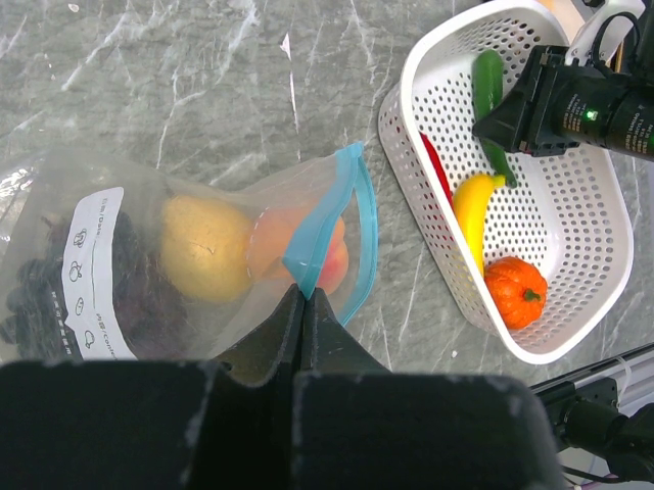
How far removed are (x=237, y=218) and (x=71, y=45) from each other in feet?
0.643

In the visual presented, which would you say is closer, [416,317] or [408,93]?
[408,93]

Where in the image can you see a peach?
(333, 267)

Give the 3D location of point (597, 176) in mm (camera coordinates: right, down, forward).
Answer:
(320, -84, 466)

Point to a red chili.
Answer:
[436,164]

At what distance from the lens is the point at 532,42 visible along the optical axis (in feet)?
1.431

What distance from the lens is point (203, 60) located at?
1.163 feet

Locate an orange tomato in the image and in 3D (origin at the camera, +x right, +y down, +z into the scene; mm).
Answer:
(516, 293), at (210, 51, 438)

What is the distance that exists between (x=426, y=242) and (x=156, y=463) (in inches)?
17.01

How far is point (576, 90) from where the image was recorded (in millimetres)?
350

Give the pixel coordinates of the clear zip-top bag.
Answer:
(152,218)

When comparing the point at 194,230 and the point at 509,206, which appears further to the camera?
the point at 509,206

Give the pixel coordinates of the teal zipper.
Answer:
(330, 214)

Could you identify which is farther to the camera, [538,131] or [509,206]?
[509,206]

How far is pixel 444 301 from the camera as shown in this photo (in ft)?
1.529

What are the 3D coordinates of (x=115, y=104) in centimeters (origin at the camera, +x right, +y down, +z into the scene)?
(-17.3, -11.8, 32.7)

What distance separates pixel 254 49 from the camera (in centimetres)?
37.3

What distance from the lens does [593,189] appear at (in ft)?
1.565

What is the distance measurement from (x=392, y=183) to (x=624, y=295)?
17.83 inches

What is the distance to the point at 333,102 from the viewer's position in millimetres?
407

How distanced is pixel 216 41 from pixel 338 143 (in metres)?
0.147

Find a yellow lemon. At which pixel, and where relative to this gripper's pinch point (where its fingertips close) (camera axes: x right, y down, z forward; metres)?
[204,249], offset (-0.078, -0.016, 0.130)

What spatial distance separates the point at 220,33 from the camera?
1.182ft
